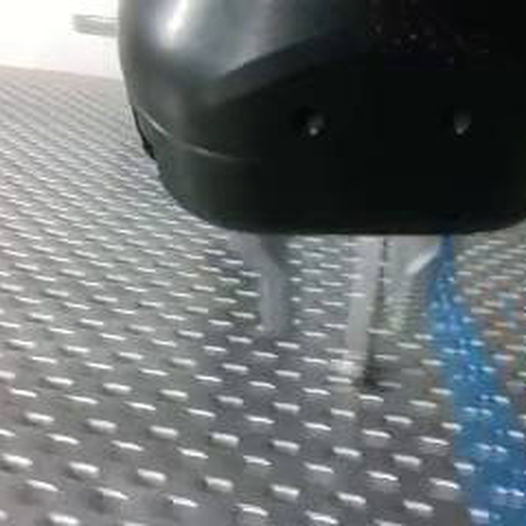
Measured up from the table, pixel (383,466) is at 0 millimetres.
